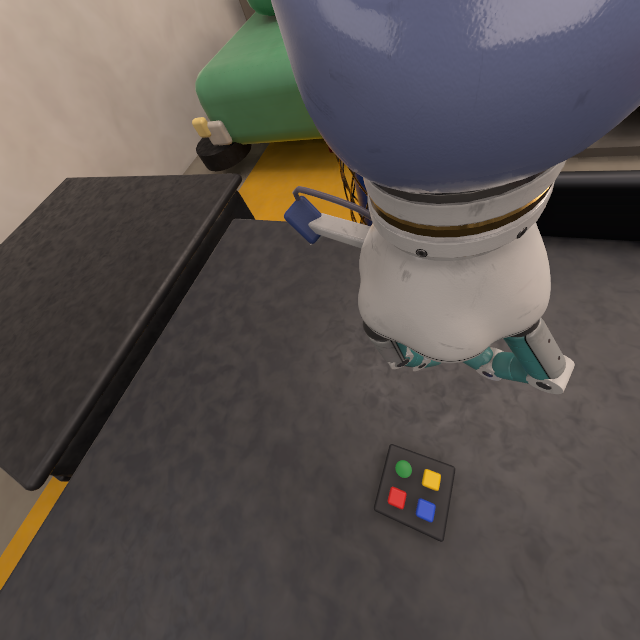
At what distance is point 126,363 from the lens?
2.991 ft

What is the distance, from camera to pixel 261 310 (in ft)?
2.563

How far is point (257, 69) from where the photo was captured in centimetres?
210.1

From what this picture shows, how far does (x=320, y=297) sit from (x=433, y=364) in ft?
1.744

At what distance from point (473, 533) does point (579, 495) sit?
0.545 feet

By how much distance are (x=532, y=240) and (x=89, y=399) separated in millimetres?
1044

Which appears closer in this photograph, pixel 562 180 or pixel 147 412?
pixel 562 180

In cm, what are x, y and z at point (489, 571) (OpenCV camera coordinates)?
(24.7, 36.7, 42.3)

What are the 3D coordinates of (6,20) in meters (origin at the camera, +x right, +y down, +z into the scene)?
(-2.164, -2.067, 2.002)

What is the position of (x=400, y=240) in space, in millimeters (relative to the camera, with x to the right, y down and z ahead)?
(27, -27, 99)

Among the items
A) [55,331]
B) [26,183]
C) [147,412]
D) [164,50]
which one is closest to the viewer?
[147,412]

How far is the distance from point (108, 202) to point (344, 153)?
1.708 meters

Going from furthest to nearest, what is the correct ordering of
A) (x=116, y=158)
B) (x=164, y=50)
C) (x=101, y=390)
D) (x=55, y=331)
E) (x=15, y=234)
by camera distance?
(x=164, y=50)
(x=116, y=158)
(x=15, y=234)
(x=55, y=331)
(x=101, y=390)

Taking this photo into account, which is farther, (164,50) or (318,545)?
(164,50)

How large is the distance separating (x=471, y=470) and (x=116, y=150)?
3644mm

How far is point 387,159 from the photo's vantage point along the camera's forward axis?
0.062m

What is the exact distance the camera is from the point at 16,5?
202.9cm

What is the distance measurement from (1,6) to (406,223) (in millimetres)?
3570

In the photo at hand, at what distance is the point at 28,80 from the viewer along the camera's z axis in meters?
2.148

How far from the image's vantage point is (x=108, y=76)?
2.580 metres

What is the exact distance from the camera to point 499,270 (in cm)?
10.4

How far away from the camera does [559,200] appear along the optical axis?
1.885 feet

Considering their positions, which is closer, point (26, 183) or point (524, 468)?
point (524, 468)
